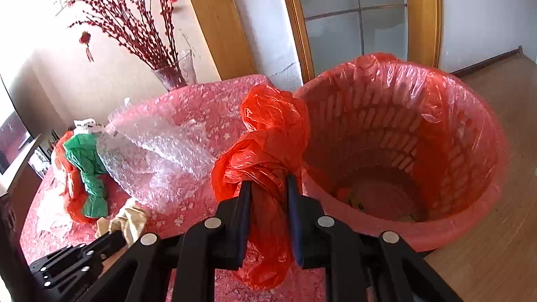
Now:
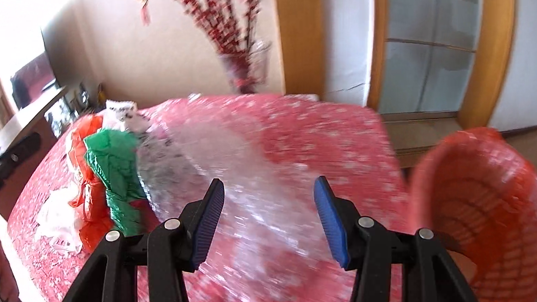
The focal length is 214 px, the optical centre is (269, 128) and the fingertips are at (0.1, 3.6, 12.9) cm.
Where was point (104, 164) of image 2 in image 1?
[77, 155]
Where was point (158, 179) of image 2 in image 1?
[109, 152]
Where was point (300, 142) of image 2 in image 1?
[201, 110]
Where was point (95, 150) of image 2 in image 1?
[70, 148]
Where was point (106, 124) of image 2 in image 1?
[76, 132]
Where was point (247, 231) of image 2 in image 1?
[160, 168]
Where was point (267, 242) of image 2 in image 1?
[173, 171]
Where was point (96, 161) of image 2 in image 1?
[72, 154]
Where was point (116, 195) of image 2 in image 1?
[87, 173]
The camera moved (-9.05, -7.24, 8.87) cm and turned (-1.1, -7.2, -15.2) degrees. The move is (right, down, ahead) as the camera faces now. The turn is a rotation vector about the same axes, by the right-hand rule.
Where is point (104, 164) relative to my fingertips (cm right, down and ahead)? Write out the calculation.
Same point in image 1: (77, 155)
Lens distortion: too large to triangulate
Depth ≈ 16.2 cm
Right of the camera ≈ -16.3 cm
Down from the camera ≈ 3.5 cm
From the fingertips = (right, down, depth) − fingertips = (-16.3, 3.5, 16.2) − (0.1, 3.6, 12.9) = (-16.4, -0.1, 3.3) cm
Between the fingers? no
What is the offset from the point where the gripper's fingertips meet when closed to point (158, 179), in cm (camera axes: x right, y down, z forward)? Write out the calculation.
Same point in image 1: (109, 152)
Lens distortion: too large to triangulate
Depth ≈ 17.1 cm
Right of the camera ≈ -10.0 cm
Down from the camera ≈ 4.6 cm
From the fingertips = (right, down, depth) − fingertips = (-10.0, 4.6, 17.1) − (0.1, 3.6, 12.9) = (-10.1, 1.0, 4.2) cm
Between the fingers? no
